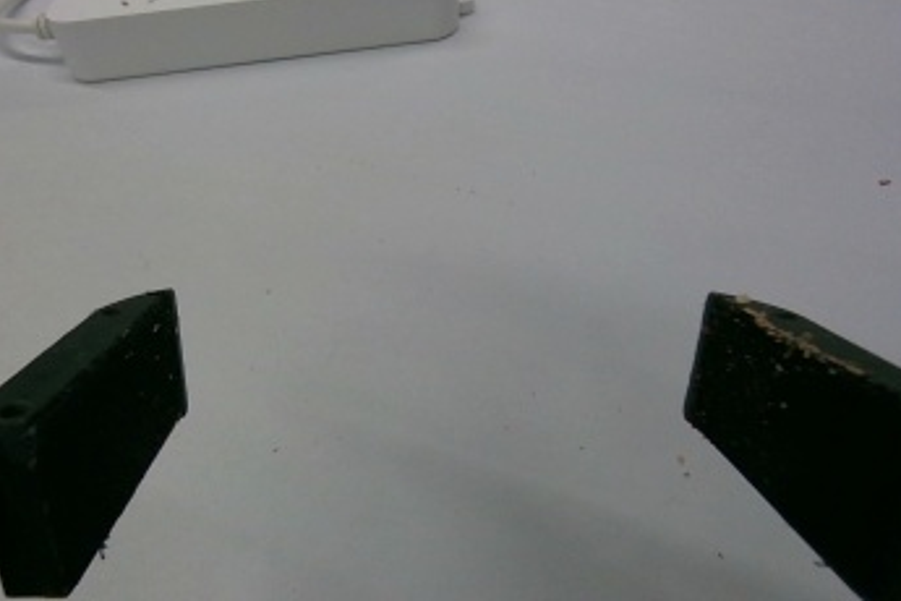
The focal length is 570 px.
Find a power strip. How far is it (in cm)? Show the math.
Pixel: (137, 24)
Edges: (45, 27), (455, 27)
Apparent size = 455 − 45 = 410 px
Actual size ≈ 19.7 cm
Distance = focal length × actual size / apparent size = 570 × 19.7 / 410 = 27.4 cm
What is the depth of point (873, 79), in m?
0.235
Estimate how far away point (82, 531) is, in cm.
6.6
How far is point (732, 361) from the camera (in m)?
0.087
